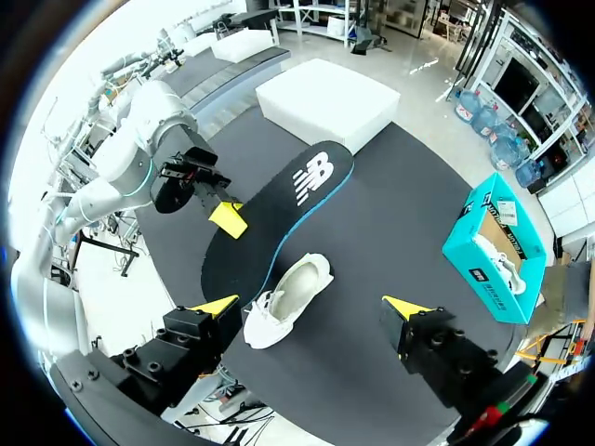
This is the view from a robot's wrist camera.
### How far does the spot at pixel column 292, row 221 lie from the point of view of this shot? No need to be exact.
20 centimetres

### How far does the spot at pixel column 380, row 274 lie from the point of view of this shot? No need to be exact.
48 centimetres

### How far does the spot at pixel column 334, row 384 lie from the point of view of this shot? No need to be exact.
40 centimetres

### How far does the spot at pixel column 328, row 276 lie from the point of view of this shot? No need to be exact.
47 centimetres

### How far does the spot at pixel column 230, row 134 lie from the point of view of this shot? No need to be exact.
64 centimetres

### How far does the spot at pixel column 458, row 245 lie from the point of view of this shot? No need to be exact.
39 centimetres

